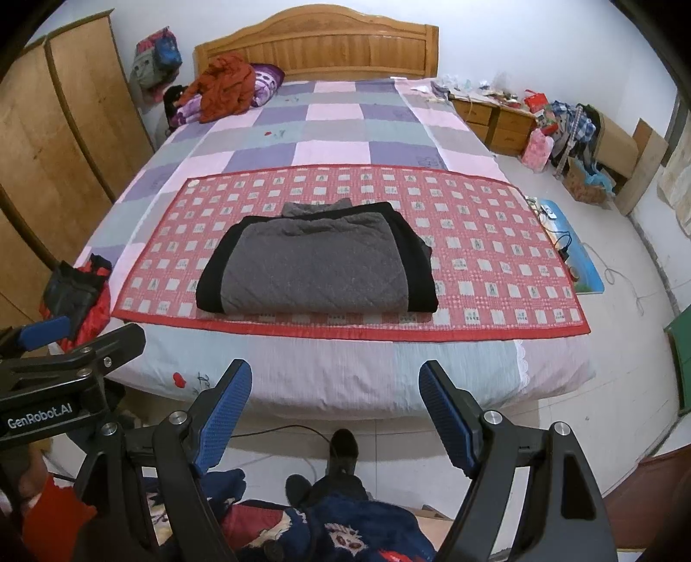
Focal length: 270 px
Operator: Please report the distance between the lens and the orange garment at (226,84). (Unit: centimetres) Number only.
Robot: 131.6
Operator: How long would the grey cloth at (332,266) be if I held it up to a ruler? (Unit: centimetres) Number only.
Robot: 41.3
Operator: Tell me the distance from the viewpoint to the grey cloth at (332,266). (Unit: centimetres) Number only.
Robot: 59.8
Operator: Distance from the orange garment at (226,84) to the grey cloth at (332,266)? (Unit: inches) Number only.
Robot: 68.9
